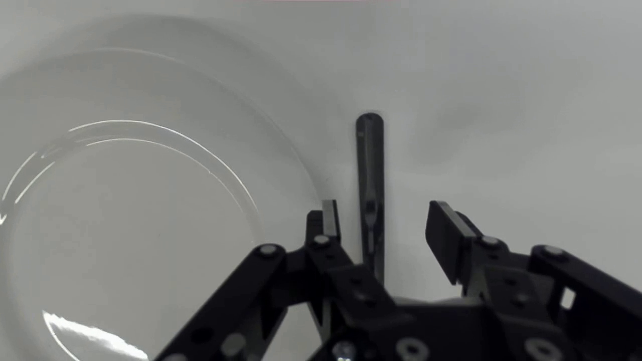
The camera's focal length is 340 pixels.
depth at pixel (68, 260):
0.215 m
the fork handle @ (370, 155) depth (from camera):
0.199 m
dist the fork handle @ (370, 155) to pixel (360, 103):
0.031 m
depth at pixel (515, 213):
0.194 m
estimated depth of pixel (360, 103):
0.198 m
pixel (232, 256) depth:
0.205 m
